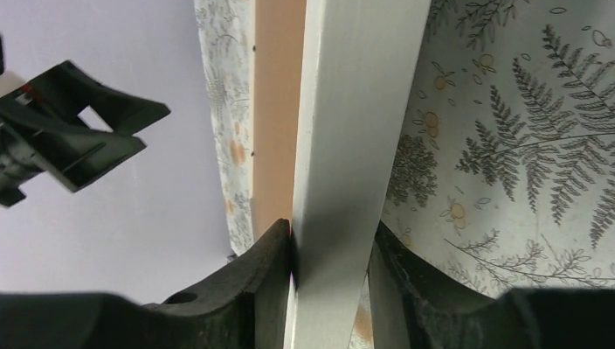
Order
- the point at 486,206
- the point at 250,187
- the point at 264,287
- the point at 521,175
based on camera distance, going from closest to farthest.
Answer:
the point at 264,287 → the point at 521,175 → the point at 486,206 → the point at 250,187

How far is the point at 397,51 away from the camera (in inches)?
3.38

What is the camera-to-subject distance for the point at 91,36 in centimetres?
65.5

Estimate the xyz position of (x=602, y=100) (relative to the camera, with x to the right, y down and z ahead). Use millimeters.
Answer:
(123, -31, 149)

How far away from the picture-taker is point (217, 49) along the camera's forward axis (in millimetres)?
599

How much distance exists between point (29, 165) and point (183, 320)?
1.491 ft

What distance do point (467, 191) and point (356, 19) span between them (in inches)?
6.69

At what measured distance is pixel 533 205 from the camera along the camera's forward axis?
18.5 centimetres

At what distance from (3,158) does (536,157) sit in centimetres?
47.6

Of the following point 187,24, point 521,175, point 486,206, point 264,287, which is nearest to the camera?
point 264,287

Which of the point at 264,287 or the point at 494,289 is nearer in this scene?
the point at 264,287

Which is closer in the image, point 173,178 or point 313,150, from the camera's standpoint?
point 313,150

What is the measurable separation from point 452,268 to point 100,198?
0.666 m

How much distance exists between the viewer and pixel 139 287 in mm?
782

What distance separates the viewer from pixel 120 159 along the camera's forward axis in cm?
38.0

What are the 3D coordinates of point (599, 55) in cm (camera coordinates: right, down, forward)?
(12.0, -4.9, 14.7)

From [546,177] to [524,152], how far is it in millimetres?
16

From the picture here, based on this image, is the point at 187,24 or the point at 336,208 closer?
the point at 336,208

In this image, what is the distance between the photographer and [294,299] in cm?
12.8

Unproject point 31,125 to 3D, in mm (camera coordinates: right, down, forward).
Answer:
(-242, -43, 345)

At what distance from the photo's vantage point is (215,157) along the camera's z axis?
80.0 centimetres

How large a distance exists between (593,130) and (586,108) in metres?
0.010

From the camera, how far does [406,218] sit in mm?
276
